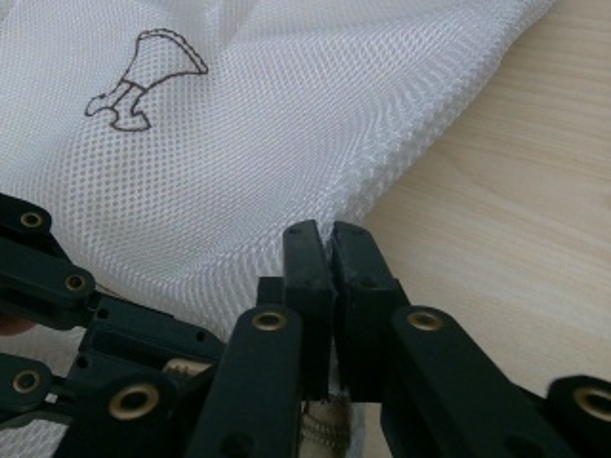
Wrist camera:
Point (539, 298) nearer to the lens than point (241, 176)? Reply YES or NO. YES
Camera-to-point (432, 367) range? About 6.1 cm
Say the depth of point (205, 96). About 23.7 cm
